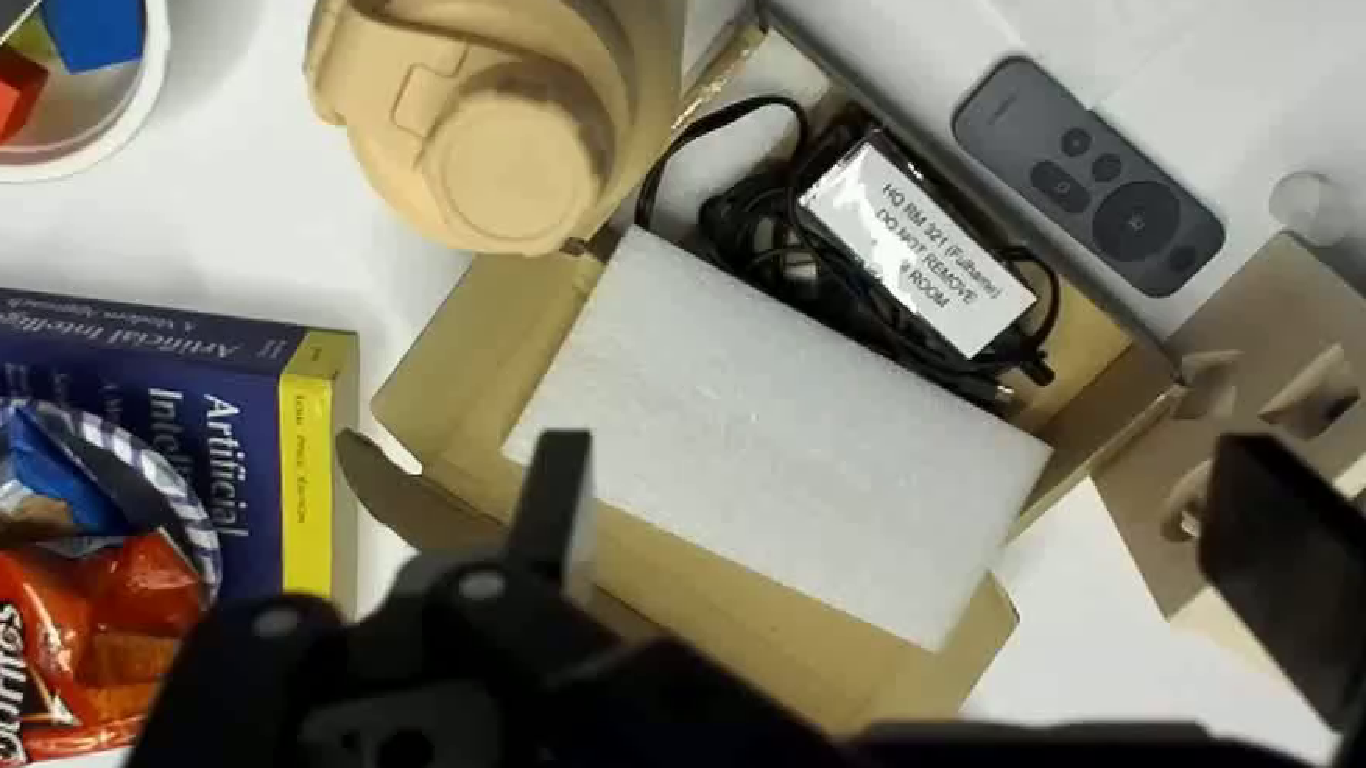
Q: How broad is the grey remote at 1035,136?
A: 4.6 centimeters.
Q: For the log: distance between the book at 231,388 and the grey remote at 1035,136?
A: 37.4 centimeters.
